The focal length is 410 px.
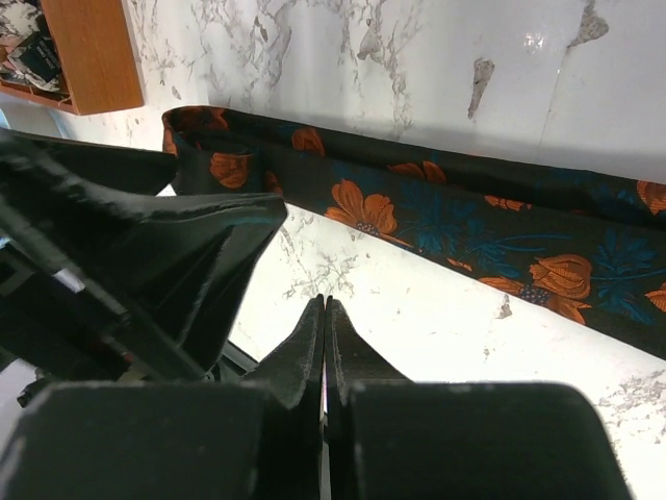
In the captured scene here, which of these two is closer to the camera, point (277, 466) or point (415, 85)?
point (277, 466)

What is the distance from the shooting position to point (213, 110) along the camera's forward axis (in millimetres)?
242

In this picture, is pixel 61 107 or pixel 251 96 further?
pixel 61 107

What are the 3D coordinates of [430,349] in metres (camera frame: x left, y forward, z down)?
(-0.053, 0.215, 0.052)

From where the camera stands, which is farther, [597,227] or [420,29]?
[420,29]

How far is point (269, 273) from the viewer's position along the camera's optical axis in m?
0.290

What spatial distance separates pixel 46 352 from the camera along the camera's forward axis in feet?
0.383

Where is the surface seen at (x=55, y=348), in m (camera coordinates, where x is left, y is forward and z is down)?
(0.081, 0.119, 0.029)

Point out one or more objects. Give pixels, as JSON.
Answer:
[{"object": "tie", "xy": [468, 223]}]

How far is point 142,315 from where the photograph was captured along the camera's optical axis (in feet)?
0.385

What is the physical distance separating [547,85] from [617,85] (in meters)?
0.020

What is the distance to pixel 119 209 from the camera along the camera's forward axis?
109 mm

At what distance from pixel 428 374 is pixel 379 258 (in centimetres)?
7.1

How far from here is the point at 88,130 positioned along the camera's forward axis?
0.407 metres

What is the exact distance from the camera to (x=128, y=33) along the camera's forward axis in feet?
0.946

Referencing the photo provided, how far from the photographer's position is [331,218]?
206 millimetres

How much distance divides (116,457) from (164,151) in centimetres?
21.7

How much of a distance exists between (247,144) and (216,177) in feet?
0.104
